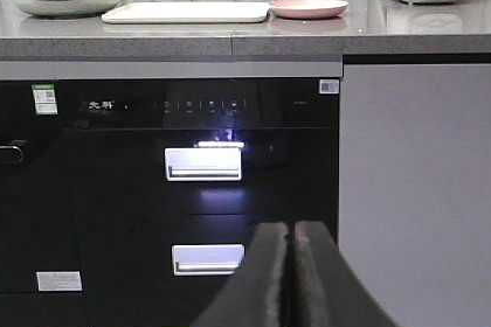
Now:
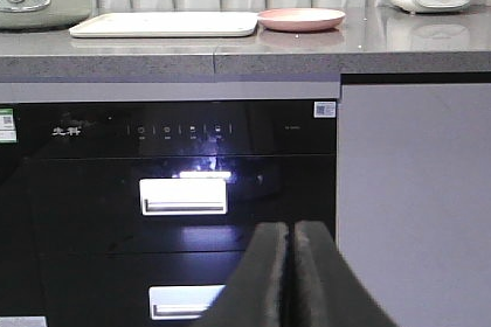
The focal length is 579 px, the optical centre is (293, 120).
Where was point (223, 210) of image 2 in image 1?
[239, 177]
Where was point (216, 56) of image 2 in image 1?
[233, 38]
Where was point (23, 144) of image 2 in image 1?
[63, 116]
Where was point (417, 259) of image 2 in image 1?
[411, 222]
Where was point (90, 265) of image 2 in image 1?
[120, 226]
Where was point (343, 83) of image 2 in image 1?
[345, 63]
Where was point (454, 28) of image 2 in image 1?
[448, 17]
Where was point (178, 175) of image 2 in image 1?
[198, 145]
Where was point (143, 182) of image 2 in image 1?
[167, 151]
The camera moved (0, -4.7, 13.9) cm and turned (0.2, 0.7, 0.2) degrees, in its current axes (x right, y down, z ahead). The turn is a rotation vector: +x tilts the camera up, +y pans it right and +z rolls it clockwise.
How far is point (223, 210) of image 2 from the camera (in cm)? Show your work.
Match in image 1: (239, 177)
Lens distortion: small
With the camera's turn undone = (239, 177) rotated by (-0.2, -0.7, -0.2) degrees = (232, 179)
Shift in y = 179 − 210 = -31 px
Pixels from centre = 179 − 120 = 59 px
Depth = (focal length × move down − pixels from centre × move ahead) / shift = (579 × (-4.7) − 59 × 13.9) / (-31) = (-2721.3 − 820.1) / (-31) = -3541.4 / (-31) = 114.2 cm
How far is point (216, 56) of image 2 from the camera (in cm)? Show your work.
Match in image 1: (233, 38)
Lens distortion: small
With the camera's turn undone = (233, 38) rotated by (-0.2, -0.7, -0.2) degrees = (226, 40)
Shift in y = 40 − 56 = -16 px
Pixels from centre = 40 − 120 = -80 px
Depth = (focal length × move down − pixels from centre × move ahead) / shift = (579 × (-4.7) − (-80) × 13.9) / (-16) = (-2721.3 − (-1112)) / (-16) = -1609.3 / (-16) = 100.6 cm
